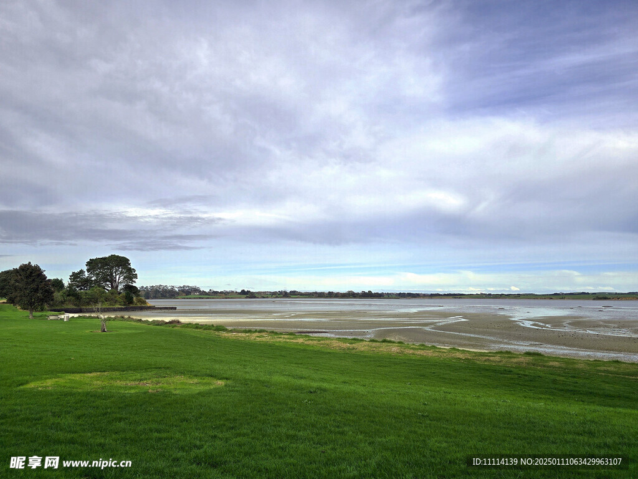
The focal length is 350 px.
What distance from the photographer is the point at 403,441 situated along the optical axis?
7.34m

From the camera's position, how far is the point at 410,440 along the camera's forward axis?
7.42 m

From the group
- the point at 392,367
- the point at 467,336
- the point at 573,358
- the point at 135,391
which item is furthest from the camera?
the point at 467,336

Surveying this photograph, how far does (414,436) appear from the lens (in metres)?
7.64

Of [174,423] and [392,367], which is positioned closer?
[174,423]

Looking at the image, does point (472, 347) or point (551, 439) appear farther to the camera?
point (472, 347)

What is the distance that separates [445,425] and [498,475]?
2.58m

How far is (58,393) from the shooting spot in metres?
9.72

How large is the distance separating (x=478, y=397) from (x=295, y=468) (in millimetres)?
8918

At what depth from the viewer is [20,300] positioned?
48406mm

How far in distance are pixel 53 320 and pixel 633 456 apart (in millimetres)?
51841

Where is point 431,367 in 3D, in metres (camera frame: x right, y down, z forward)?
(6.08, 6.93, 18.94)

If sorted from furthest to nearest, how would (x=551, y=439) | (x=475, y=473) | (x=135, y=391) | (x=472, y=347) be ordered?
(x=472, y=347) > (x=135, y=391) > (x=551, y=439) > (x=475, y=473)

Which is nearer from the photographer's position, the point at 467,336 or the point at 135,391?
the point at 135,391

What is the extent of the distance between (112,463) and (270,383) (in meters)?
6.80

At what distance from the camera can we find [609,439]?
776 centimetres

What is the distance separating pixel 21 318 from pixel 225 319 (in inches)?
1201

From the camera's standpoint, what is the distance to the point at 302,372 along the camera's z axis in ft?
51.6

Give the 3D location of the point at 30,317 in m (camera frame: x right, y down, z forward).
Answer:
(-37.50, 10.10, 45.56)

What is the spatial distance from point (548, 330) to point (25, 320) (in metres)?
63.9

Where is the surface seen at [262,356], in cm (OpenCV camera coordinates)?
(-341, 707, 2117)

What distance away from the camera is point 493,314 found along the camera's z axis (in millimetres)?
76688

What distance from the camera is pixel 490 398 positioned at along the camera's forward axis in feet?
40.0
